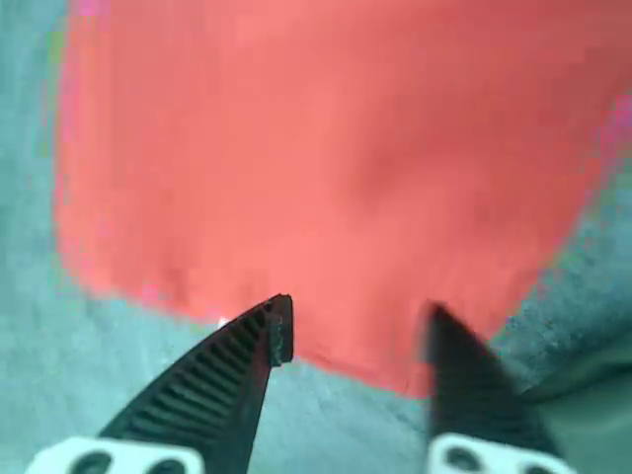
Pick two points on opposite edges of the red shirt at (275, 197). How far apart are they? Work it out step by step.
Actual size ≈ 20.8 cm
Endpoints: (55, 197), (586, 197)
Apparent size = 586 - 55 = 531 px
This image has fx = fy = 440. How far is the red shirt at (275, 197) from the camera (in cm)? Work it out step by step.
Distance = focal length * actual size / apparent size = 440 * 20.8 / 531 = 17.2 cm
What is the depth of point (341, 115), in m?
0.16
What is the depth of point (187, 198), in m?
0.18
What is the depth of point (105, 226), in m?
0.18
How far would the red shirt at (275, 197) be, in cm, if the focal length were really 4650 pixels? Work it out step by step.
Distance = focal length * actual size / apparent size = 4650 * 20.8 / 531 = 182.1 cm
